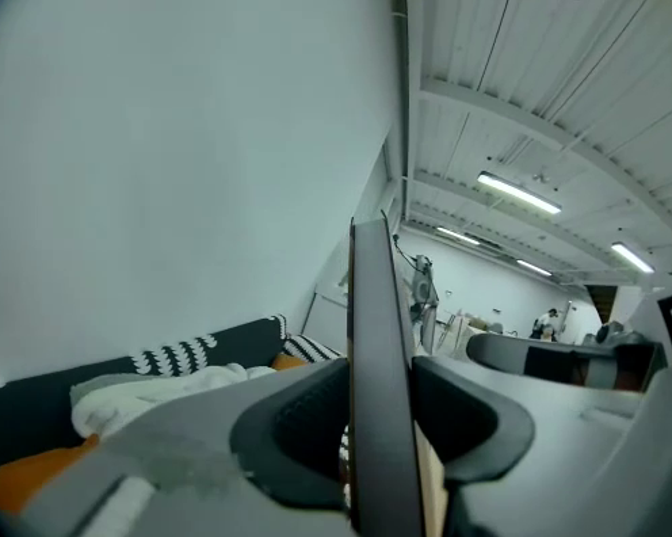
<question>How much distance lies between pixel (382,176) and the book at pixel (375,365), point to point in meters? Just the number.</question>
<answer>3.02</answer>
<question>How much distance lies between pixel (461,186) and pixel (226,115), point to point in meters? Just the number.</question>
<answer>3.33</answer>
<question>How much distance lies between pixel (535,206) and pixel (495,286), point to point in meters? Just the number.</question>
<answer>2.54</answer>
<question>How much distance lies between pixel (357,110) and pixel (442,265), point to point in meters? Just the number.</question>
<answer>4.30</answer>
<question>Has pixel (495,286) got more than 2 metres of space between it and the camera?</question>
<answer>yes</answer>
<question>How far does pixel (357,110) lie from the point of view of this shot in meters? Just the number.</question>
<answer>1.02</answer>
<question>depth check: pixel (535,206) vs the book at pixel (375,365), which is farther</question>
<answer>pixel (535,206)</answer>
